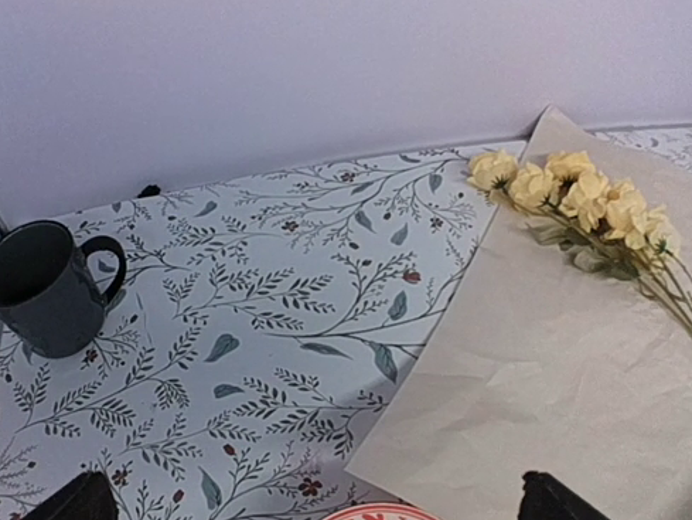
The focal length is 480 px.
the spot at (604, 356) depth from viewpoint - 14 in
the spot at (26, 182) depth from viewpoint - 18 in
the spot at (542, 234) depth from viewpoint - 17 in
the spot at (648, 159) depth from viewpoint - 22 in
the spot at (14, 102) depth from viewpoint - 15 in
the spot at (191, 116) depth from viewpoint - 18 in
